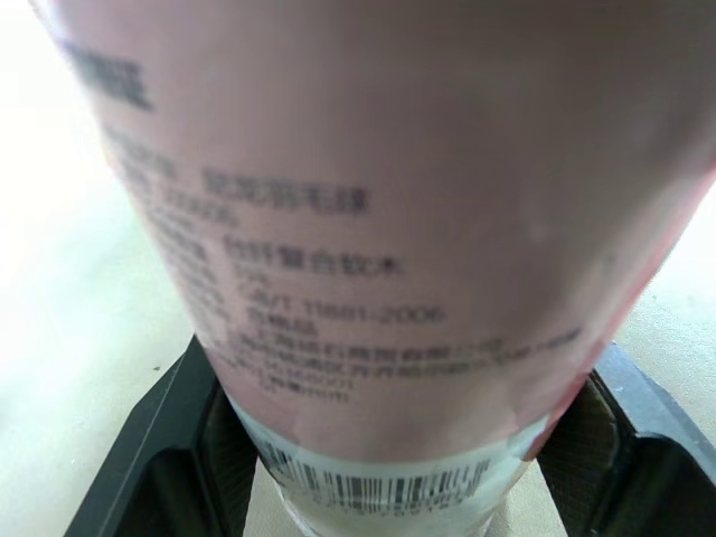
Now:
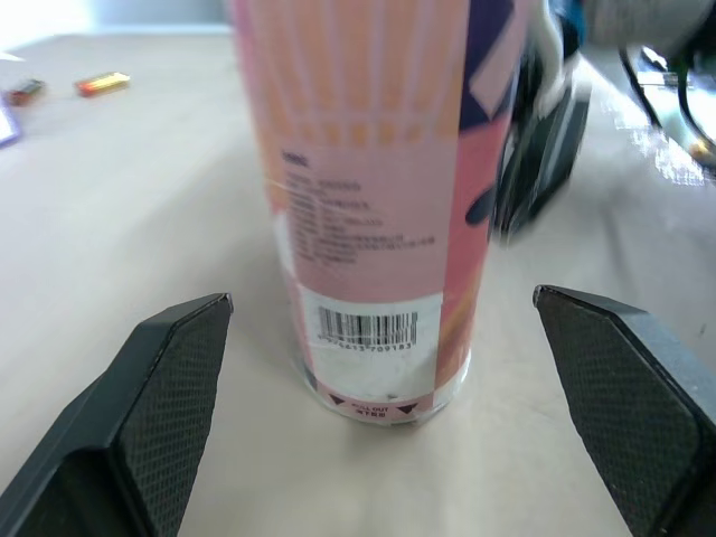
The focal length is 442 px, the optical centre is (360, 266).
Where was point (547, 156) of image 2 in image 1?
moved
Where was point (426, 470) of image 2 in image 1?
out of view
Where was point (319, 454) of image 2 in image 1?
out of view
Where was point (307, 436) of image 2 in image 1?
out of view
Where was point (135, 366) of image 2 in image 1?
on the gripper
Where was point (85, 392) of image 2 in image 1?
on the gripper
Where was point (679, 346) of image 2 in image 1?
on the gripper
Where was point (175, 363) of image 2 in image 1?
on the gripper
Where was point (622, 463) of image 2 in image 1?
on the gripper
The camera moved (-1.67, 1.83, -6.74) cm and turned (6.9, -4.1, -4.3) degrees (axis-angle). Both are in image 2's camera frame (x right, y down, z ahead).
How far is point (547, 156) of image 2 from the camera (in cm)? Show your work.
Same point in image 1: it moved, so can't triangulate
Depth ≈ 14.3 cm
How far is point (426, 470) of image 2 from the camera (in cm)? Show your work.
Same point in image 1: out of view, so can't triangulate
Depth ≈ 13.1 cm
